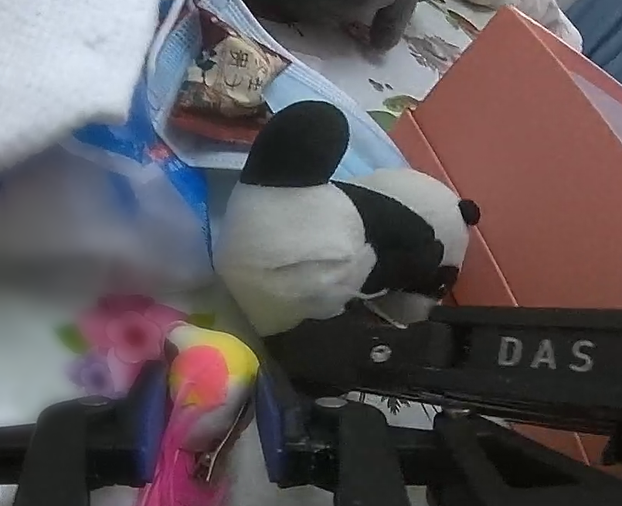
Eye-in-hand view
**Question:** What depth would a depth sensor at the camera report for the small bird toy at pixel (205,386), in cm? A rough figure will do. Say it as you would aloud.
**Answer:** Fifteen centimetres

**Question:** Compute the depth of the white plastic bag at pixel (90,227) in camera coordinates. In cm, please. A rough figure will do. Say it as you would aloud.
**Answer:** Seventeen centimetres

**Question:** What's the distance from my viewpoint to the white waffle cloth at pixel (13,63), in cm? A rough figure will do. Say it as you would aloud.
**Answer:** Fourteen centimetres

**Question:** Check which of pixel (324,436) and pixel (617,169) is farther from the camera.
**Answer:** Pixel (617,169)

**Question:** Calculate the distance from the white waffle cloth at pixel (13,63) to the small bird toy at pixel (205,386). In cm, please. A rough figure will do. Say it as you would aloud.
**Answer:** Ten centimetres

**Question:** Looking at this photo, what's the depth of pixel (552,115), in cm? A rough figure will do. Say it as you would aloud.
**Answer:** Twenty-seven centimetres

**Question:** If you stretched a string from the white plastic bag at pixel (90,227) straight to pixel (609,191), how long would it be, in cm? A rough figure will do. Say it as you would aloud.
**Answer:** Twenty-two centimetres

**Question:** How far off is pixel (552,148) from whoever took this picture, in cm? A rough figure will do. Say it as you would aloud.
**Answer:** Twenty-seven centimetres

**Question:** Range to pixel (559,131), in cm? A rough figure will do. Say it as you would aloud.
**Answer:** Twenty-six centimetres

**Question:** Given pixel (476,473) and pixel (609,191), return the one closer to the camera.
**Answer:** Pixel (476,473)

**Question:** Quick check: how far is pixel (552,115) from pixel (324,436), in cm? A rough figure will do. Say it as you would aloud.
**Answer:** Twenty-three centimetres

